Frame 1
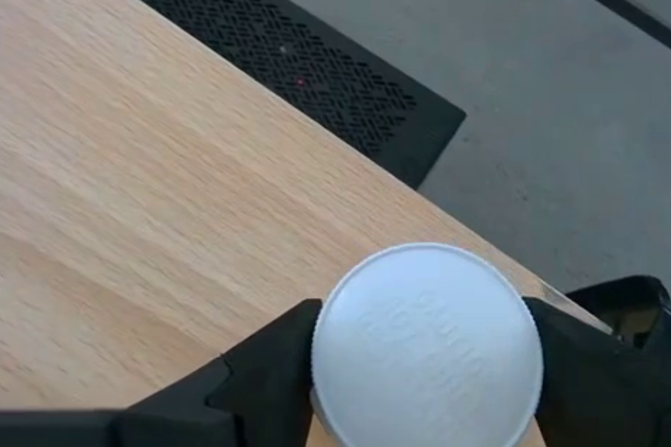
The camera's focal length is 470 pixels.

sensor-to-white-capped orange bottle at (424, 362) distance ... 82 mm
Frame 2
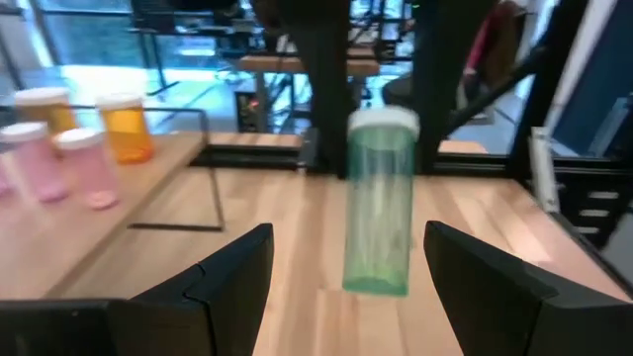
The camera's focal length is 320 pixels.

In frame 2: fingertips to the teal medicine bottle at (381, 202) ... 16 mm
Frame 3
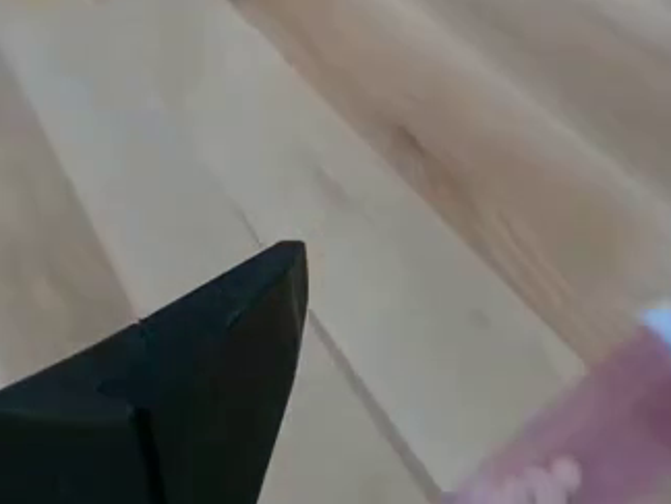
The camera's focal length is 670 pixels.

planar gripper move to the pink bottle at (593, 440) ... 25 mm to the right; 55 mm down
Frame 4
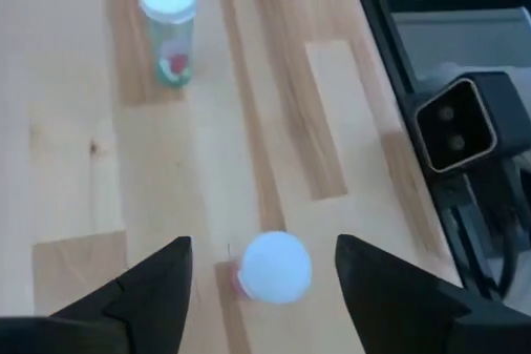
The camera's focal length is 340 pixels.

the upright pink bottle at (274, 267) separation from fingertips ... 17 mm
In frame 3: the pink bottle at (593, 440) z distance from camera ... 147 mm
